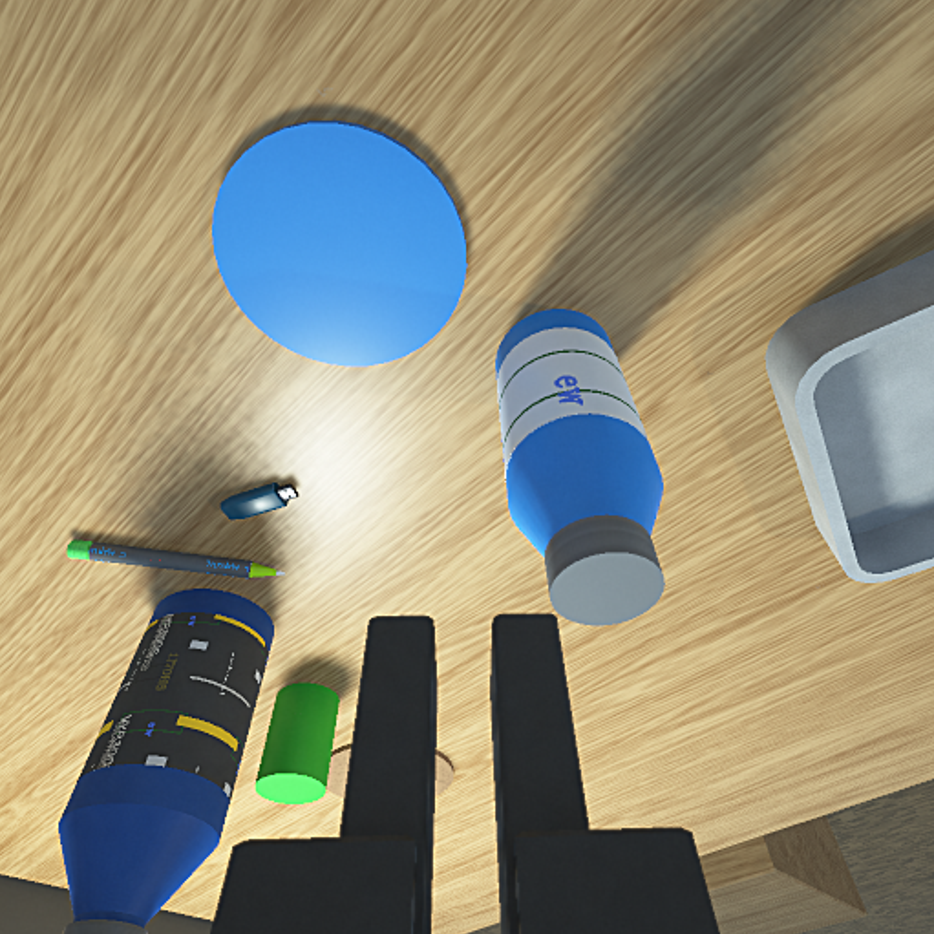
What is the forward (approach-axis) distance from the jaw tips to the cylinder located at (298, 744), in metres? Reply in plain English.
Ignoring sideways offset, the cylinder located at (298, 744) is ahead of the fingertips along the tool axis by 0.125 metres.
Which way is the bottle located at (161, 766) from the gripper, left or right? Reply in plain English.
For alignment with the bottle located at (161, 766), the direction of travel is left.
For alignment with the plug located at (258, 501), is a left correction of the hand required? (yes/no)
yes
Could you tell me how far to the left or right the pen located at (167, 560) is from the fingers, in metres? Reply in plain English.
The sideways correction needed to align the end effector with the pen located at (167, 560) is 0.147 metres to the left.
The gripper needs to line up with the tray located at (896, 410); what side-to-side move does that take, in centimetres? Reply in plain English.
Seen from the wrist camera, the tray located at (896, 410) is offset from the fingertips by 18.7 centimetres to the right.
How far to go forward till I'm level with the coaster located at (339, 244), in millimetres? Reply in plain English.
The approach depth from the fingertips to the coaster located at (339, 244) is about 151 millimetres.
